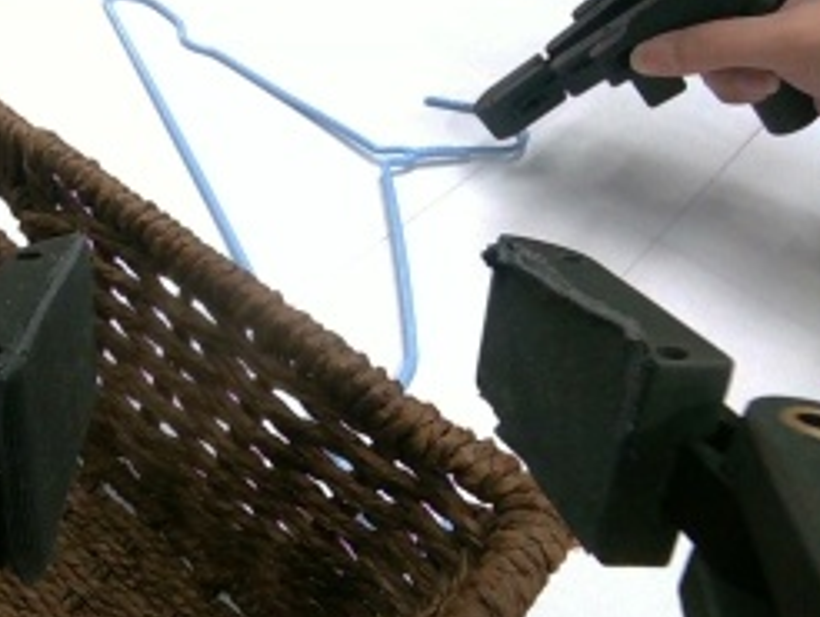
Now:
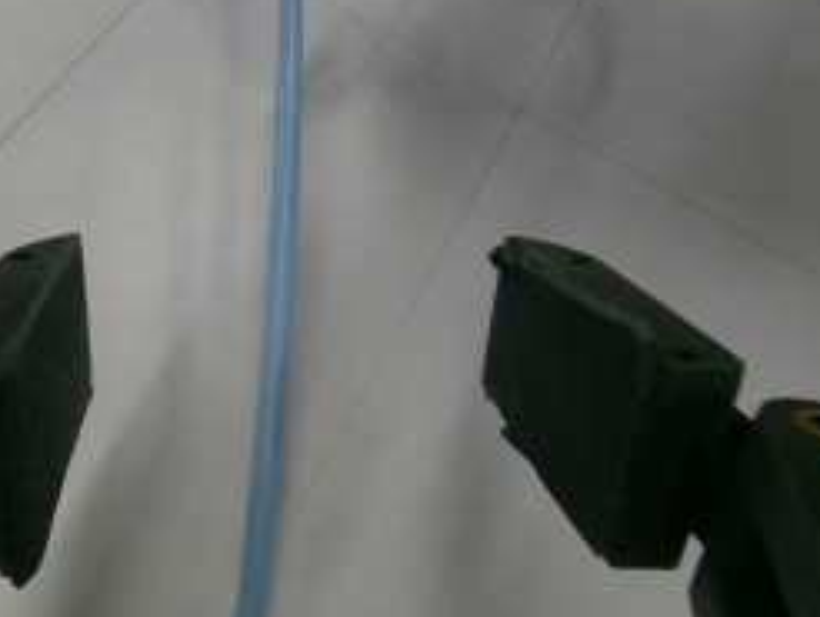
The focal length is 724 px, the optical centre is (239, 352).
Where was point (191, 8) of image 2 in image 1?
[504, 177]
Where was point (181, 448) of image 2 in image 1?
hidden
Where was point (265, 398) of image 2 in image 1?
hidden
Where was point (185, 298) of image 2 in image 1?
hidden
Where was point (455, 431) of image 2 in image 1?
hidden
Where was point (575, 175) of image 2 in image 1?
[684, 268]
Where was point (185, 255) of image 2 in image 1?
hidden
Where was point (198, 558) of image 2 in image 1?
hidden
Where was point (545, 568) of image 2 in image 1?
hidden
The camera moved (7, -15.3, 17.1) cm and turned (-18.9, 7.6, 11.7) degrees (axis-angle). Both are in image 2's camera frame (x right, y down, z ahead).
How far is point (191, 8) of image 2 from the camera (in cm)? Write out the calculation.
Same point in image 1: (504, 177)
Lens distortion: small
With the camera's turn undone = (504, 177) rotated by (18.9, -7.6, -11.7) degrees = (361, -144)
Parallax in x = 361 − 191 = 170 px
Pixels from centre = 361 − 239 = 122 px
Depth = (focal length × move right − pixels from centre × move ahead) / parallax = (724 × 7 − 122 × 17.1) / 170 = (5068 − 2086.2) / 170 = 2981.8 / 170 = 17.5 cm
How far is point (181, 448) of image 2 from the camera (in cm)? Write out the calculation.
Same point in image 1: hidden, so can't triangulate
Depth by eye ≈ 13.1 cm
